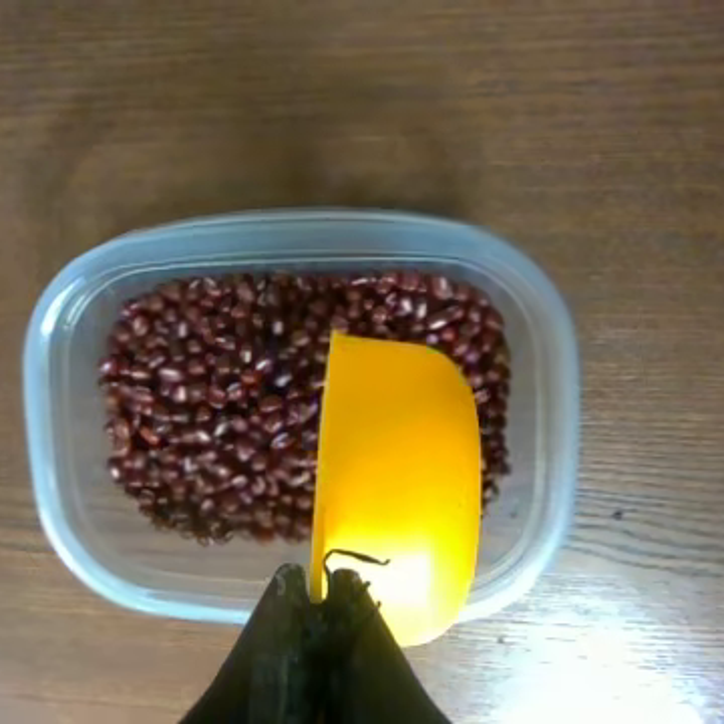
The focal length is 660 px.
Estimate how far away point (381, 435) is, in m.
0.11
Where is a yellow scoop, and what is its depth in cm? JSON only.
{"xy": [399, 459], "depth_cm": 11.2}
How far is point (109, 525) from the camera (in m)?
0.21
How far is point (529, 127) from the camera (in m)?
0.24
